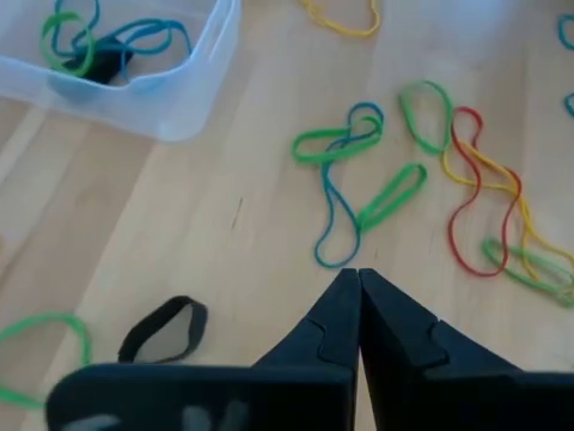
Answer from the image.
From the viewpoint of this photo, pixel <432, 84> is 32.8 centimeters away.
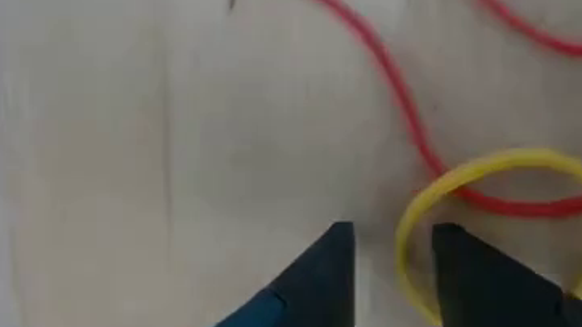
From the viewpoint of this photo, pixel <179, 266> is 12.3 centimeters away.
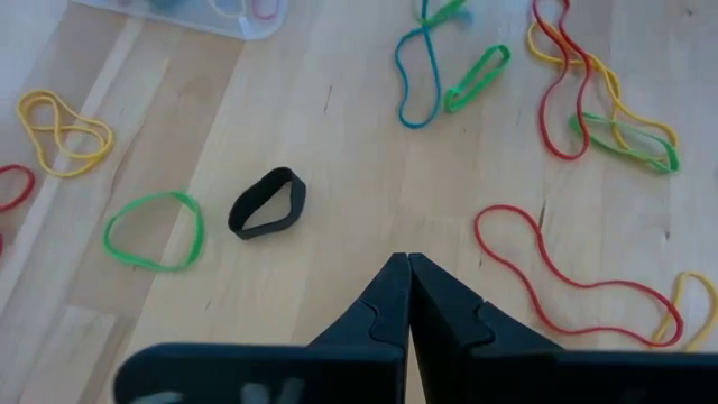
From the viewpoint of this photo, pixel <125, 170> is 24.4 centimeters away.
